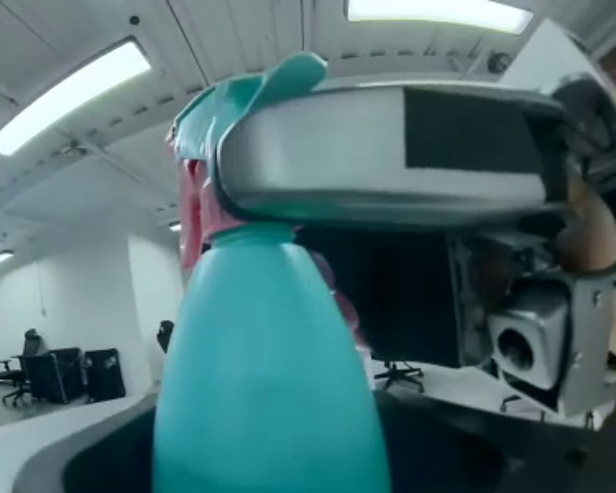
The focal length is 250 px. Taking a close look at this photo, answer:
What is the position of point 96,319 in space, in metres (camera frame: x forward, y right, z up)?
(2.659, -2.984, -0.994)

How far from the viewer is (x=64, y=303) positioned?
2.65 metres

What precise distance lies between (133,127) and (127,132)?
0.07 metres

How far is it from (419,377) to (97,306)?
4390 mm

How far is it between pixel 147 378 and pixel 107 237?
210.9 centimetres

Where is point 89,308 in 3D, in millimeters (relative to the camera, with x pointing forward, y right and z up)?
(2680, -3121, -834)

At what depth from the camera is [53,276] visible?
8.865 feet

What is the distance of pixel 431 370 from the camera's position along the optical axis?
2.82 meters

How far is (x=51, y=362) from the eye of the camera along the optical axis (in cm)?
204.0

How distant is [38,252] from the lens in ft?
8.98

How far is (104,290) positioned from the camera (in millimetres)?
2751

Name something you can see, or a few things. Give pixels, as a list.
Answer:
- spray bottle (268, 480)

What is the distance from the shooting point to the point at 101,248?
2848 mm

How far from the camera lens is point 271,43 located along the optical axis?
156.1cm

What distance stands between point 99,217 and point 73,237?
0.60 metres
